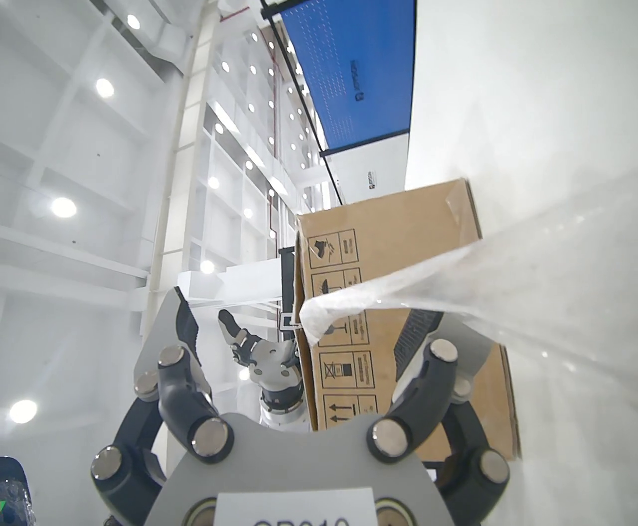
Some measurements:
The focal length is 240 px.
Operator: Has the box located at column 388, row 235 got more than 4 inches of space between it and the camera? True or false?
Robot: true
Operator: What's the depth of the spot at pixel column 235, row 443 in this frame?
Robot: 2.5 inches
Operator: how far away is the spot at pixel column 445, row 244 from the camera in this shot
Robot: 8.6 inches
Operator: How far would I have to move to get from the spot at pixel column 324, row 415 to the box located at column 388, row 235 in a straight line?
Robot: 6.8 inches
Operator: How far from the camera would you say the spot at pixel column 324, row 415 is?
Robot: 8.6 inches
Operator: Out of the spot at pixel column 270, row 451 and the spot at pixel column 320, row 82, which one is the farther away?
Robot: the spot at pixel column 320, row 82
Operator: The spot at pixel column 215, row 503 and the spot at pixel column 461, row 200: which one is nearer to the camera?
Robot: the spot at pixel column 215, row 503
